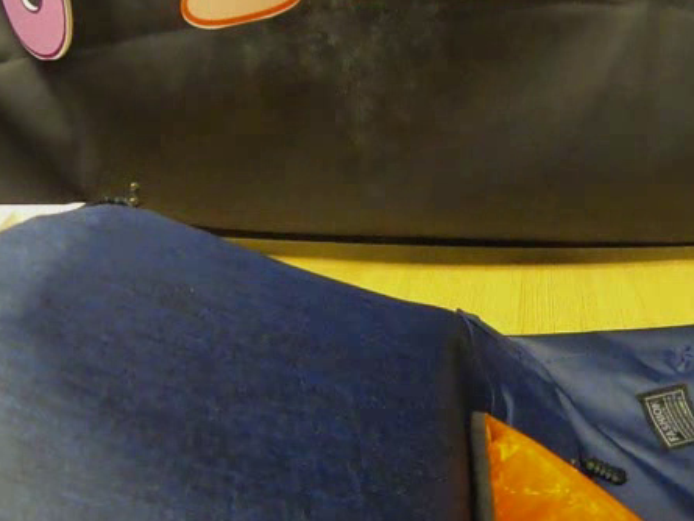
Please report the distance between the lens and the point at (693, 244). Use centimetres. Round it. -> 47 centimetres
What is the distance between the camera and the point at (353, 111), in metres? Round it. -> 0.46 metres
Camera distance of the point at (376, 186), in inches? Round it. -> 20 inches
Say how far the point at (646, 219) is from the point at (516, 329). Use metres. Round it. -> 0.20 metres
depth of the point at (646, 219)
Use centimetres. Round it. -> 45 centimetres
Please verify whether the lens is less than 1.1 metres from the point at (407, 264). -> yep
